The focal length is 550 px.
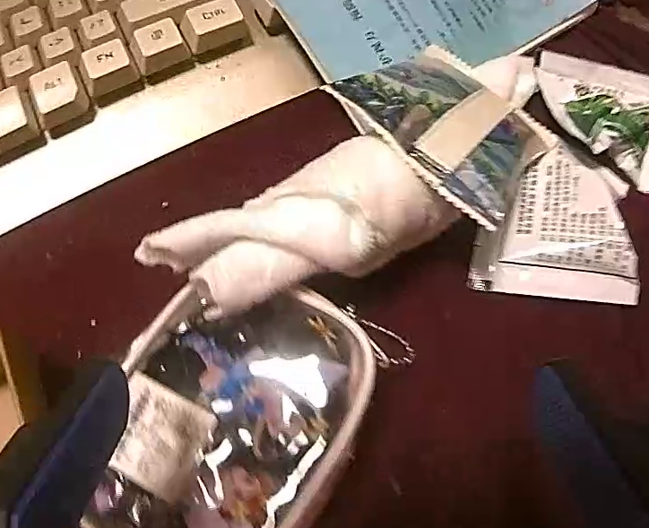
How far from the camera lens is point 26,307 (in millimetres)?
186

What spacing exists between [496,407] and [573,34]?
0.207m

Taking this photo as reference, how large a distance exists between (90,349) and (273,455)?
8.1 cm

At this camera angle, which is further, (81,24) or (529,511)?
(81,24)

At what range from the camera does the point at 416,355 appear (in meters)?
0.190

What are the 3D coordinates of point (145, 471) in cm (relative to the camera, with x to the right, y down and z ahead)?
(-5.1, 6.0, 14.4)

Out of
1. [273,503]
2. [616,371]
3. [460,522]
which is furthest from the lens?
[616,371]

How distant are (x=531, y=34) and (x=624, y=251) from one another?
128mm

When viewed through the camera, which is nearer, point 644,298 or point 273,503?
point 273,503

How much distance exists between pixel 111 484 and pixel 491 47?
0.791ft

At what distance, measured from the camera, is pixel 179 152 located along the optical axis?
0.216m

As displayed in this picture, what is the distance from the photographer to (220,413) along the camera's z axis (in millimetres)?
151

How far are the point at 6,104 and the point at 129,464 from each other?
146 mm

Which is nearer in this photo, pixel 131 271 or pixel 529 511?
pixel 529 511

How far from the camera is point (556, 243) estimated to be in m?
0.197

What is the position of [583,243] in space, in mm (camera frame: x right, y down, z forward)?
(97, -6, 191)

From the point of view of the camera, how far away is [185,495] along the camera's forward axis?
14.1 centimetres

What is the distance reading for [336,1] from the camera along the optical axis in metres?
0.220

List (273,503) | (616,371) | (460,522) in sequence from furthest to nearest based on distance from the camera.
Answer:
(616,371), (460,522), (273,503)

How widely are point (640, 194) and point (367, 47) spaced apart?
0.469ft

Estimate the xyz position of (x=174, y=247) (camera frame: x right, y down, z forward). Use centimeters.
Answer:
(-4.1, -0.4, 14.7)

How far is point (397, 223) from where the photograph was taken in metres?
0.161

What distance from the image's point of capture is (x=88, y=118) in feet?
0.688
